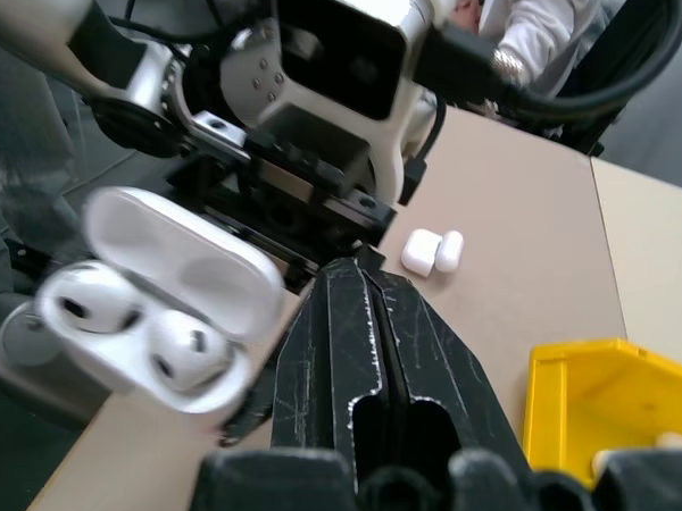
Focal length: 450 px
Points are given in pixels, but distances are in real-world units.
Tell me the distance between the point at 404,401 and the point at 560,167. Answer in a sentence.
The 3D distance between the point at 404,401 and the point at 560,167 comes to 64.2 centimeters.

Looking at this photo, is the point at 404,401 farther from the camera than the point at 217,159?
No

How much distance lies between the point at 640,304 and the point at 422,376, point to point? Answer in a sentence.
The point at 422,376 lies at a distance from the point at 640,304 of about 48.4 centimeters.

Pick the nearer of the point at 560,167 and the point at 52,482. Answer in a sentence.
In the comparison between the point at 560,167 and the point at 52,482, the closer to the camera is the point at 52,482.

Tell me which of the point at 26,13 and the point at 422,376 is more distant from the lens. Answer in a sentence.
Checking the point at 26,13 against the point at 422,376, the farther from the camera turns out to be the point at 26,13.

Let me know the depth of the point at 640,304. Answer in a sentence.
The point at 640,304 is at a depth of 45.1 centimeters.

